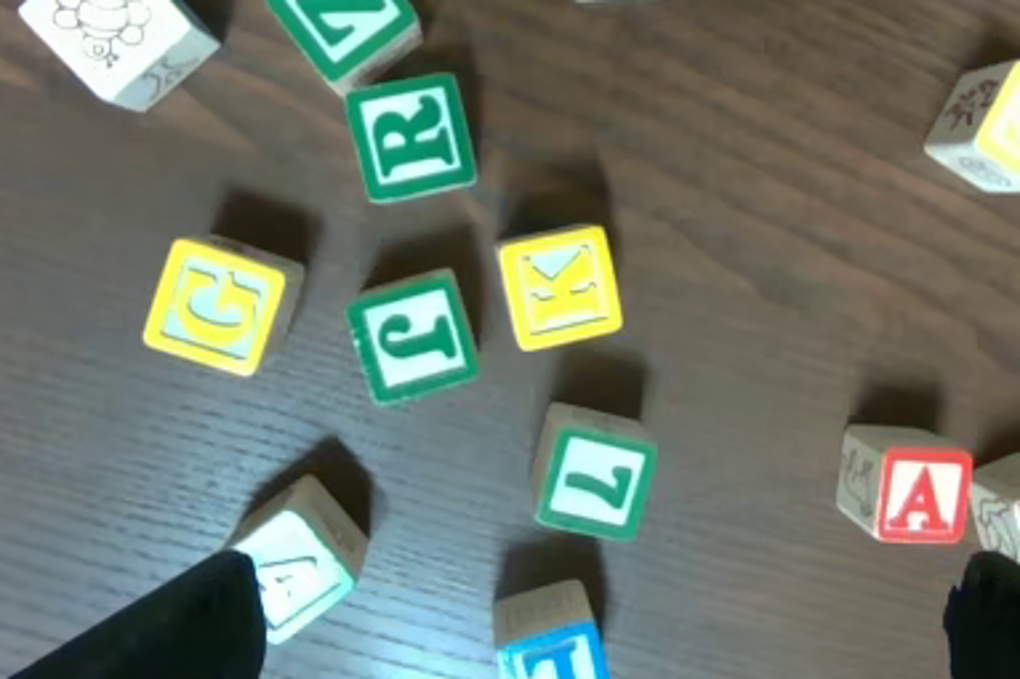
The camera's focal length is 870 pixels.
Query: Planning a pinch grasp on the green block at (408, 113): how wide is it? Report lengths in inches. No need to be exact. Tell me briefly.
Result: Probably around 1 inch.
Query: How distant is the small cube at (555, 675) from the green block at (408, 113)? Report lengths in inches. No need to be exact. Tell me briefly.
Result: roughly 6 inches
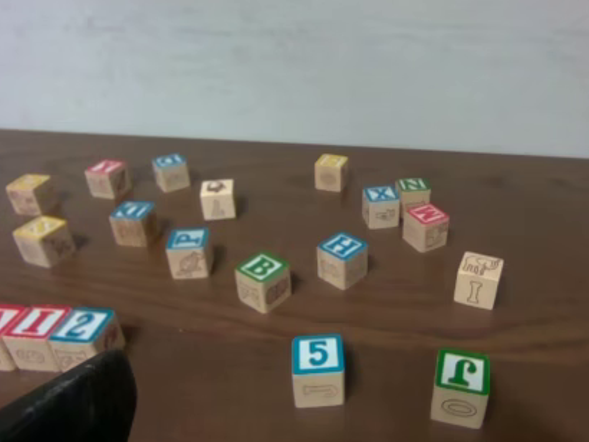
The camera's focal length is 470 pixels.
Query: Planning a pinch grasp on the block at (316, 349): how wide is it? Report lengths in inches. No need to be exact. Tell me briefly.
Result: Probably around 1 inch.
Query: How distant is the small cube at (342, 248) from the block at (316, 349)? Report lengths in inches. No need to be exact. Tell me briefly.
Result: roughly 4 inches
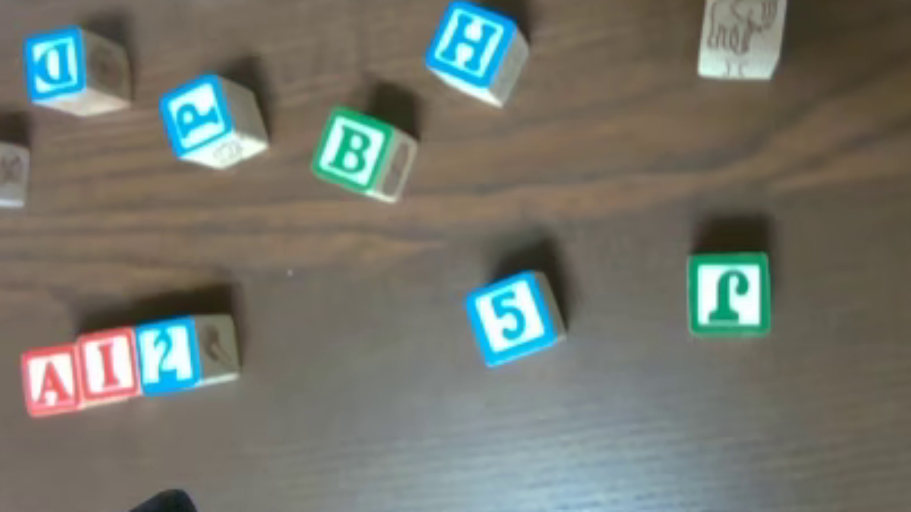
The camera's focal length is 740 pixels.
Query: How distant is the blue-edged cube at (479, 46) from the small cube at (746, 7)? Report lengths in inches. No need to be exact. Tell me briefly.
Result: roughly 4 inches
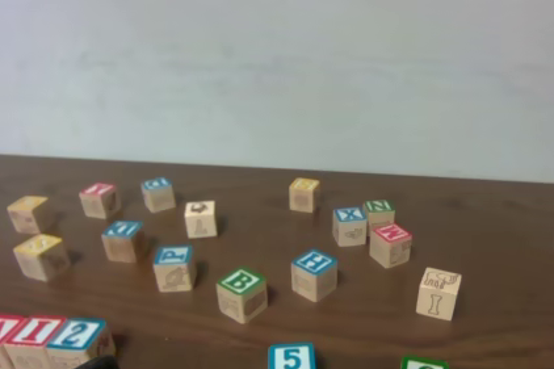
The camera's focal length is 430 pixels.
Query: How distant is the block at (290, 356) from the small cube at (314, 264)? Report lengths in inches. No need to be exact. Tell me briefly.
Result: roughly 4 inches
